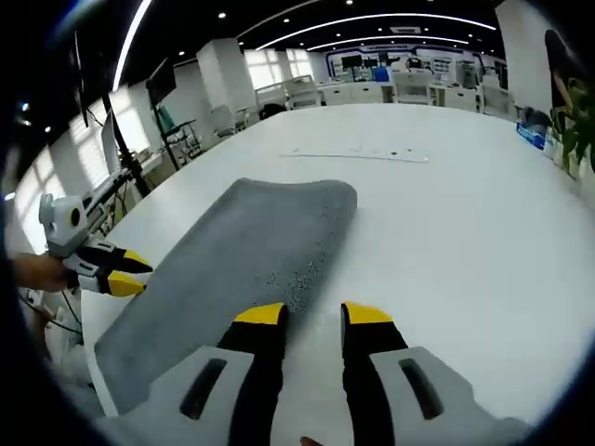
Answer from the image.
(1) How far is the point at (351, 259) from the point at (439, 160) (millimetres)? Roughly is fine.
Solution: About 243mm
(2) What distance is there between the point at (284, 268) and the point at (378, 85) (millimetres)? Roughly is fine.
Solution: About 2590mm
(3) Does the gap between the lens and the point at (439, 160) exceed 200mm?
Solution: Yes
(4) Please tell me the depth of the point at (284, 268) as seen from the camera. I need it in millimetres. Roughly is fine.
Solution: About 144mm
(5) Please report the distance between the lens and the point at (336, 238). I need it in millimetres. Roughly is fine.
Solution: About 161mm
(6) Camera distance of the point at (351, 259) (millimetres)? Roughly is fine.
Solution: About 166mm
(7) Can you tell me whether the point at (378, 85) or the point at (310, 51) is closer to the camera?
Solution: The point at (378, 85)
